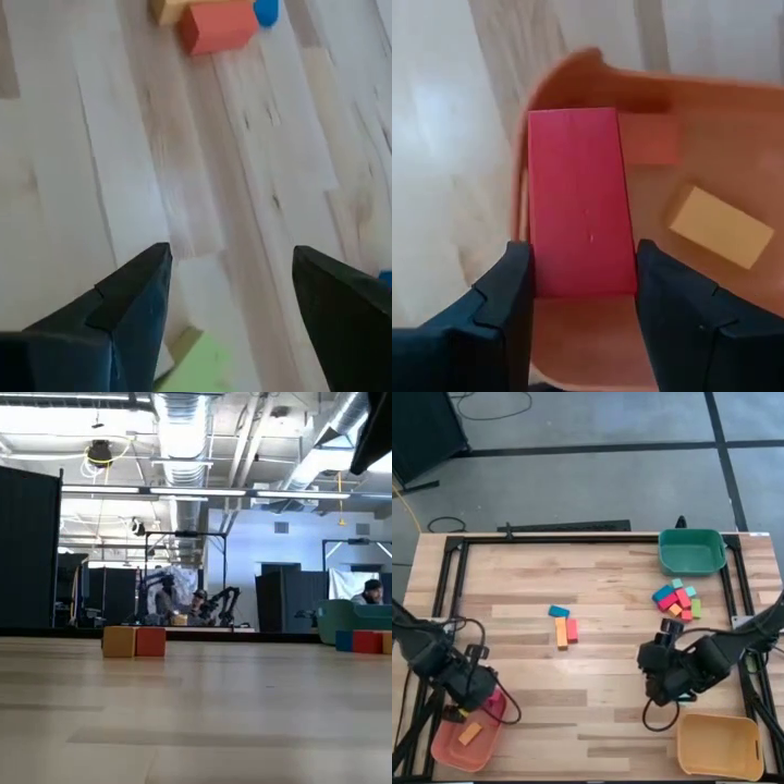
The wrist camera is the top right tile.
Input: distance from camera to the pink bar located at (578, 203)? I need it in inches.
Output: Looking through the camera, the pink bar located at (578, 203) is about 4.1 inches away.
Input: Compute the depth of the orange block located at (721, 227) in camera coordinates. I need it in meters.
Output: The orange block located at (721, 227) lies at roughly 0.215 meters from the camera.
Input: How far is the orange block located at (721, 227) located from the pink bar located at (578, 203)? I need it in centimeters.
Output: distance from the orange block located at (721, 227) to the pink bar located at (578, 203) is roughly 14.8 centimeters
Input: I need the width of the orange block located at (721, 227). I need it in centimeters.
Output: Width-wise, the orange block located at (721, 227) comes in at 2.9 centimeters.
